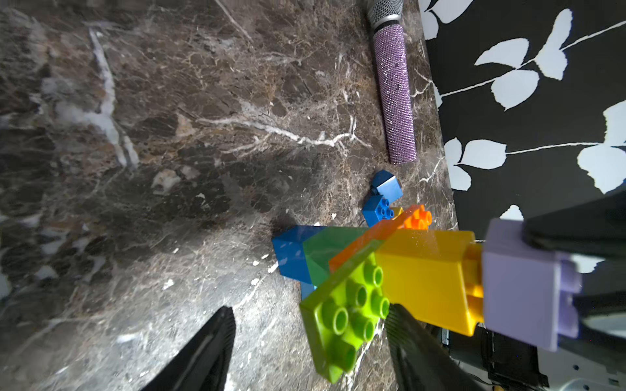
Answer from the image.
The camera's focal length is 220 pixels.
Prompt: How far away does the surface at (245, 93) sit from the point where this was shot? No need to be exact.
Response: about 18 cm

Prompt: Which one is less deep in the scene, the yellow brick seen at (426, 274) or the surface at (290, 128)?
Response: the yellow brick seen at (426, 274)

Prompt: How far is the surface at (531, 25) from me, looking through this camera? No need to be exact.
Response: about 46 cm

Prompt: How far away does the lime plate seen at (345, 314) sit from the point where this was shot? No need to be exact.
Response: about 9 cm

Prompt: Give me the depth of the surface at (422, 197). No need to be exact.
Response: about 43 cm

